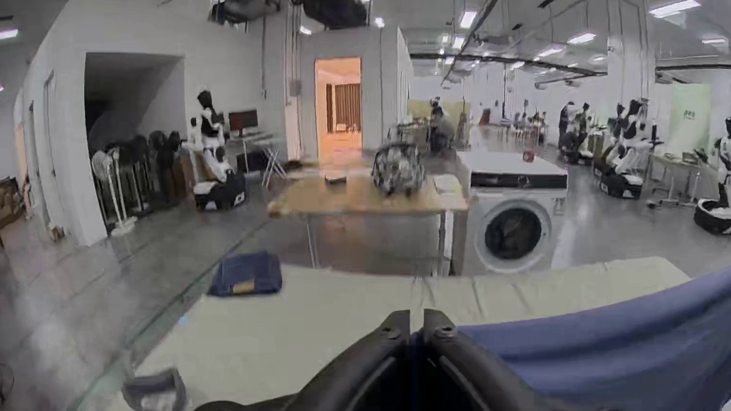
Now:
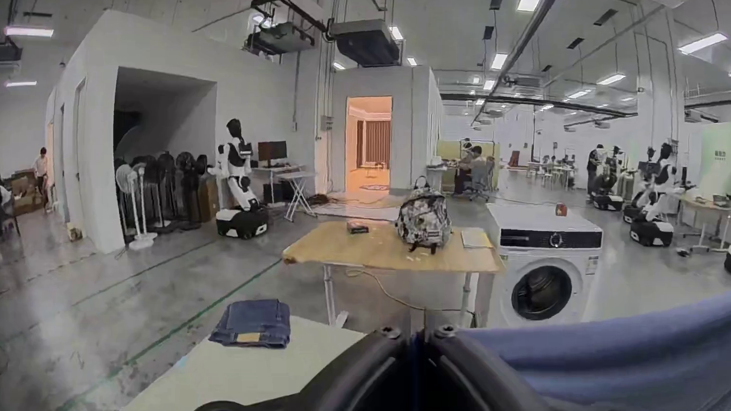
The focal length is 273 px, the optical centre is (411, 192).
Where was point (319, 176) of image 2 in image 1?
[291, 142]
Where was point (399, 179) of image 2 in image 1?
[371, 140]
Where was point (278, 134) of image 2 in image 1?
[248, 102]
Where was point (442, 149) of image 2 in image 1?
[413, 108]
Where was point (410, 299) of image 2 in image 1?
[391, 250]
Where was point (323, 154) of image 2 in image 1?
[294, 120]
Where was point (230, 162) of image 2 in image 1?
[204, 134]
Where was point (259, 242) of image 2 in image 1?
[238, 212]
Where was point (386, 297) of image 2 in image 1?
[366, 250]
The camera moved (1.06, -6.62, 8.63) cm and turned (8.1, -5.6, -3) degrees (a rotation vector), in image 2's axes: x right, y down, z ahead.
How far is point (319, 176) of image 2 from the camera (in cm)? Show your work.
In image 1: (291, 142)
Lens distortion: too large to triangulate
Depth by eye ≈ 596.0 cm
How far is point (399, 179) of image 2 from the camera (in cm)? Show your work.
In image 1: (371, 140)
Lens distortion: small
With the camera's turn undone = (371, 140) rotated by (-8.1, 5.6, 3) degrees = (400, 178)
Parallax in x = 400 − 399 = 1 px, too small to triangulate
Depth by eye ≈ 635.5 cm
